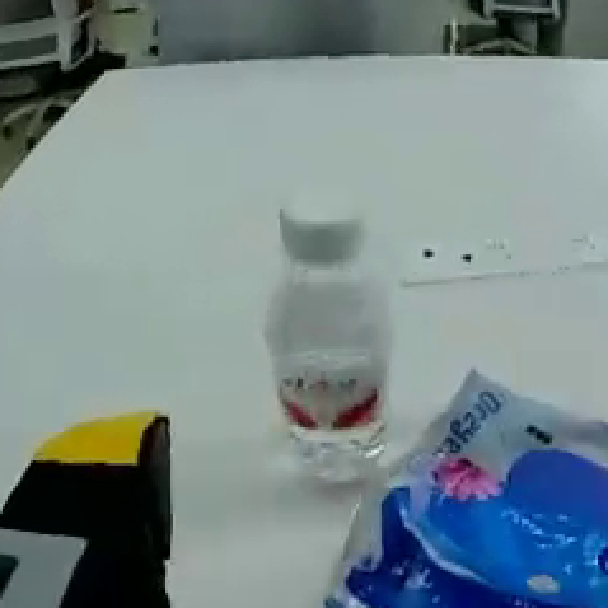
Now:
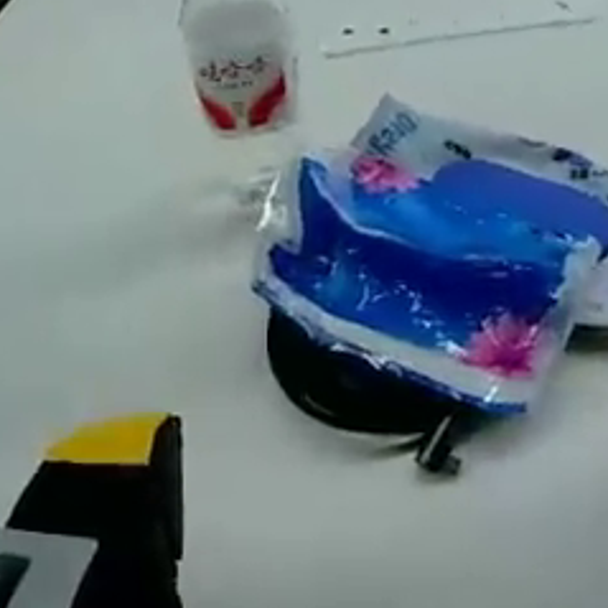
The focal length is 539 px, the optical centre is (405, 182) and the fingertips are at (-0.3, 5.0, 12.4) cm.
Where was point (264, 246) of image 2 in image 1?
[343, 570]
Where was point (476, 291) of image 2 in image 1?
out of view
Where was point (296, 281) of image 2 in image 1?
[371, 597]
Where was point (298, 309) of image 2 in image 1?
out of view
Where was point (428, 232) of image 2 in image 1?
[503, 563]
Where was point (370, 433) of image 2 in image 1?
out of view
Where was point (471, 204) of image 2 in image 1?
[545, 517]
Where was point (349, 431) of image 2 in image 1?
out of view
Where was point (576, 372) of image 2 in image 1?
out of view
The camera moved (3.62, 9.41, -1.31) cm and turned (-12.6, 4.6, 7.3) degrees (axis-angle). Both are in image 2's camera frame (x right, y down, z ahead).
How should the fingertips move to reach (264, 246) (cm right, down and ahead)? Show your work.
Match in image 1: (343, 570)
Lens distortion: too large to triangulate
Depth by eye ≈ 22.5 cm
Right of the camera ≈ -6.0 cm
Down from the camera ≈ 2.8 cm
Offset = (right, down, depth) - fingertips = (-6.0, 2.8, 22.5) - (-0.3, 5.0, 12.4) = (-5.7, -2.2, 10.1) cm
Between the fingers? no
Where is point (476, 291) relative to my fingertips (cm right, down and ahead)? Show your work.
Match in image 1: out of view, so can't triangulate
Depth by eye ≈ 22.1 cm
Right of the camera ≈ 3.0 cm
Down from the camera ≈ 4.6 cm
Offset = (right, down, depth) - fingertips = (3.0, 4.6, 22.1) - (-0.3, 5.0, 12.4) = (3.3, -0.4, 9.7) cm
Between the fingers? no
